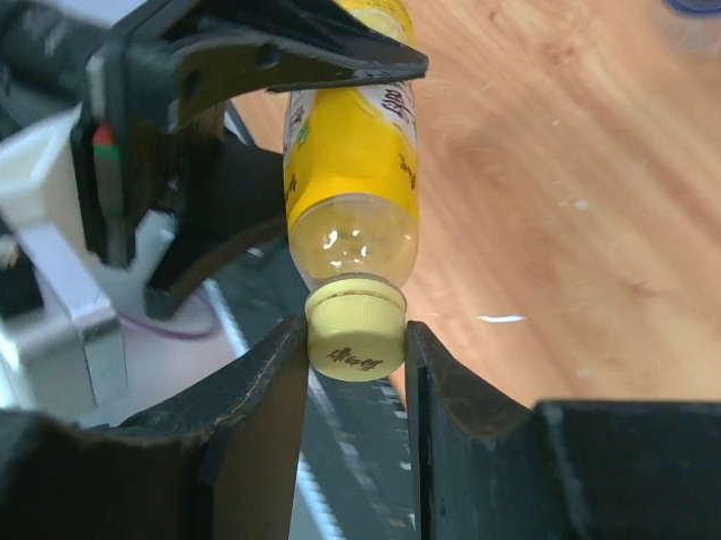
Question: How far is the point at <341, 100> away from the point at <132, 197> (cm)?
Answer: 8.0

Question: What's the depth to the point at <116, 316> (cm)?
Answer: 11.4

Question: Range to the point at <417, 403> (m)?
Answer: 0.102

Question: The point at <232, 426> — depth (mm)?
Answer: 74

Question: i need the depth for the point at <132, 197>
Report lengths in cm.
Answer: 14.7

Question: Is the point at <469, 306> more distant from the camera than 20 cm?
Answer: Yes

